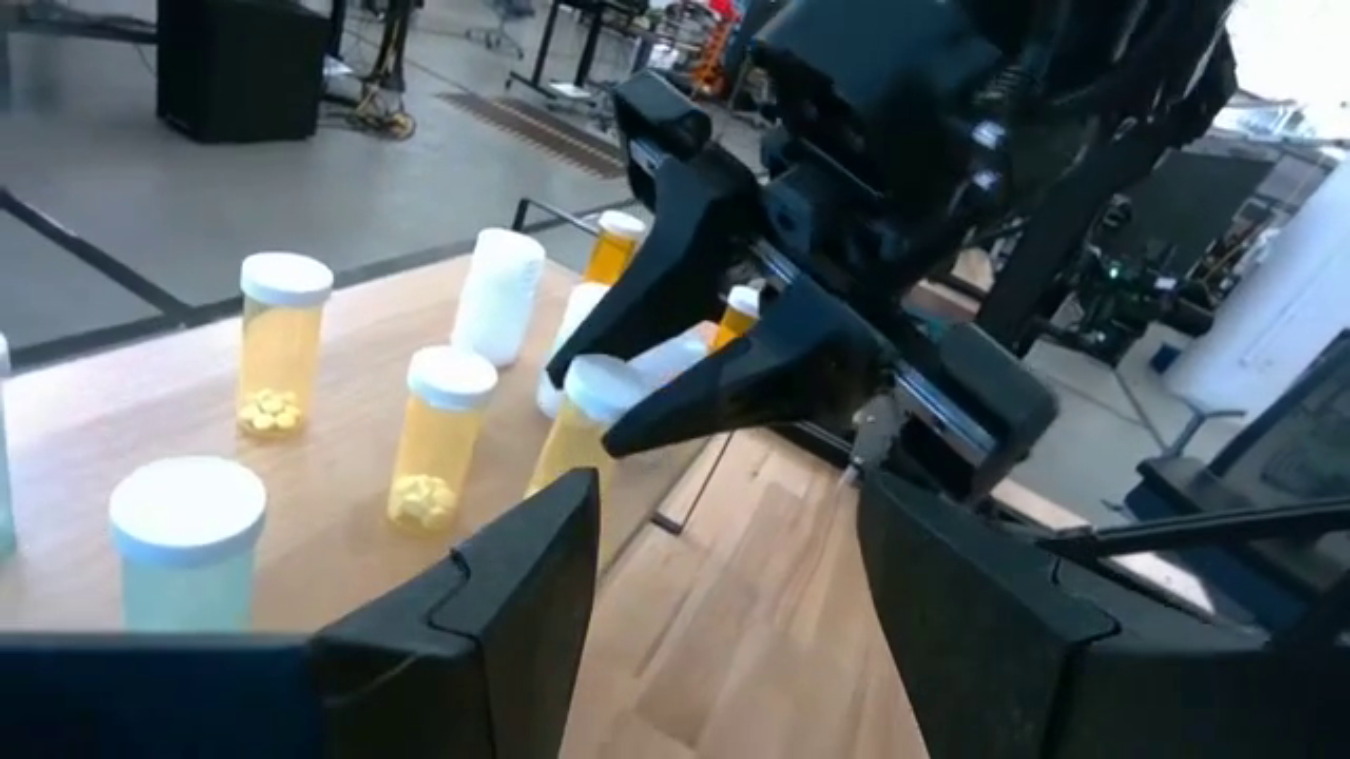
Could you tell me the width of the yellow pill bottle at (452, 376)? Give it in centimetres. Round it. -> approx. 2 centimetres
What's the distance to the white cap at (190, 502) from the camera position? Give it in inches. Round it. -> approx. 5 inches
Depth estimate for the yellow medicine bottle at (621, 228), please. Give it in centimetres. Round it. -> approx. 41 centimetres
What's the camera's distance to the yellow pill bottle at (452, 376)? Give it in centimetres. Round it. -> approx. 21 centimetres
